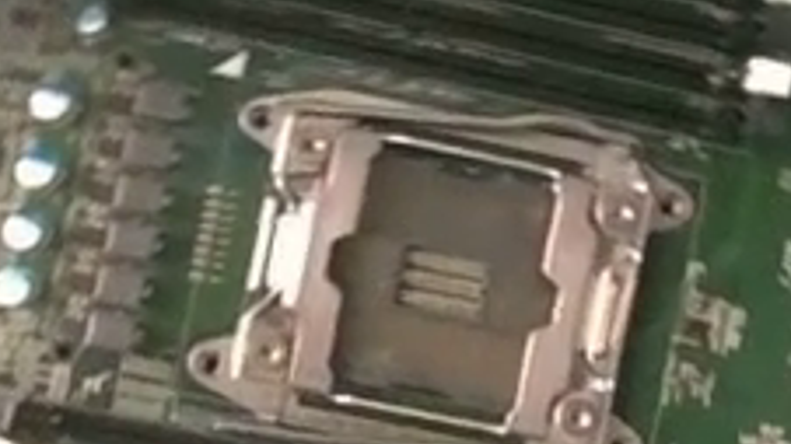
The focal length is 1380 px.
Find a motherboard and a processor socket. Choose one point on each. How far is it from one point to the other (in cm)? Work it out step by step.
Motherboard: at (348, 291), depth ≈ 31.0 cm
Processor socket: at (442, 284), depth ≈ 31.1 cm
Gap in the image plane ≈ 2.1 cm
Depth gap = 31.1 - 31.0 = 0.1 cm
Straight-line distance = √(gap in the image plane² + depth gap²) = √(2.1² + 0.1²) = 2.1 cm
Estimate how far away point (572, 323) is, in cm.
30.9
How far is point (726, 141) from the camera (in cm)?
31.5
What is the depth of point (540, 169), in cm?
31.0
